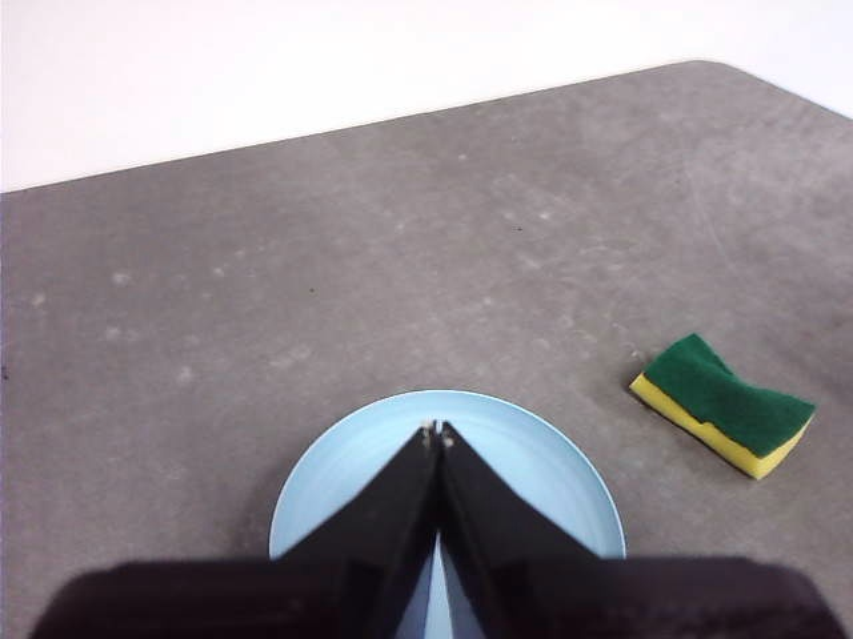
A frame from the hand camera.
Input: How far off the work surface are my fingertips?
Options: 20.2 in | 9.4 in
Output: 9.4 in
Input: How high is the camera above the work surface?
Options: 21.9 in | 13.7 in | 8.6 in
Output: 13.7 in
